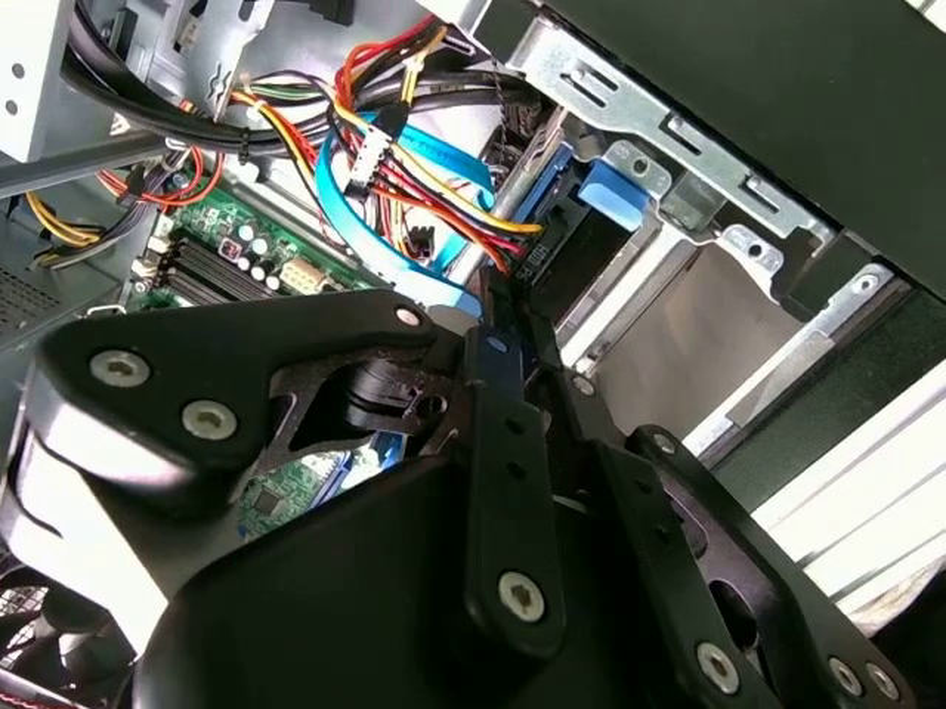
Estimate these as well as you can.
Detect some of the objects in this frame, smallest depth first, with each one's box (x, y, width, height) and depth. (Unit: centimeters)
- metal drive bracket: [507, 18, 327, 227]; 12.2 cm
- metal drive bracket: [602, 140, 71, 59]; 13.8 cm
- blue plastic latch: [578, 161, 71, 71]; 13.8 cm
- metal drive bracket: [715, 225, 70, 76]; 14.5 cm
- metal drive bracket: [684, 263, 212, 198]; 15.9 cm
- black cable: [68, 0, 101, 108]; 18.5 cm
- black cable: [253, 71, 288, 37]; 22.1 cm
- black cable: [62, 47, 435, 110]; 23.4 cm
- metal drive bracket: [186, 0, 89, 120]; 23.5 cm
- black cooling fan: [0, 566, 135, 142]; 30.9 cm
- green circuit board: [170, 188, 211, 102]; 31.0 cm
- green circuit board: [239, 452, 108, 89]; 40.1 cm

